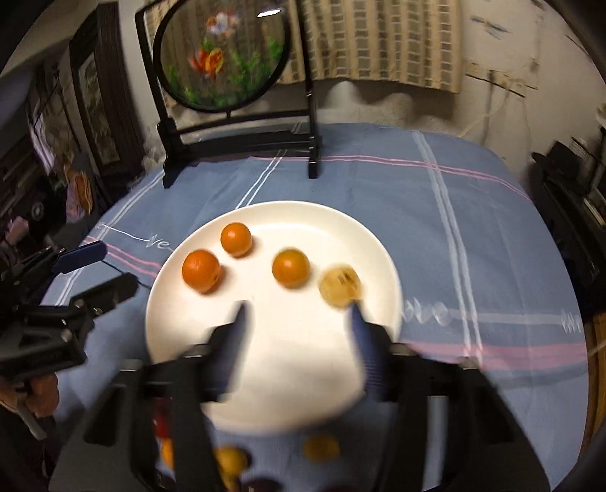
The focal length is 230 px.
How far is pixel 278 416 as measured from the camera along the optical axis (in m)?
0.140

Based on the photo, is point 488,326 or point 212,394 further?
point 488,326

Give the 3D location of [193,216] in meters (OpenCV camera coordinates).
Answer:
(-0.173, -0.051, 0.350)

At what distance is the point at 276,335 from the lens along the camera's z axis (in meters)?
0.205

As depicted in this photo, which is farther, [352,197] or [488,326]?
[352,197]

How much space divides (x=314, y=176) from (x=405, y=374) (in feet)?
1.216

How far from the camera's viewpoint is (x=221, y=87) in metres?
0.357

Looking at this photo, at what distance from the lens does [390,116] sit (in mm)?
856

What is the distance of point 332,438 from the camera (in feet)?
0.423

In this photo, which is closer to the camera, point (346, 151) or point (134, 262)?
point (134, 262)

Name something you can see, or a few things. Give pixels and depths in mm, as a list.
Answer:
- largest orange (201,271): 223 mm
- pale round fruit (340,285): 194 mm
- white plate (265,379): 177 mm
- smaller orange (236,238): 255 mm
- black stand (242,140): 440 mm

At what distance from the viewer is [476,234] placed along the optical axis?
24.2 cm

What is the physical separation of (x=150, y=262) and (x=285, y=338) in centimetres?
22.8

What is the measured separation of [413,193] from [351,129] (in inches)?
11.33

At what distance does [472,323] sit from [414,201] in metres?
0.190

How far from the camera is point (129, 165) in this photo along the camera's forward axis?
3.859 feet

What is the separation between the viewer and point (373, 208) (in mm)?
306

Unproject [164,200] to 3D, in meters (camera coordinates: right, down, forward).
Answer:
(-0.278, -0.097, 0.415)
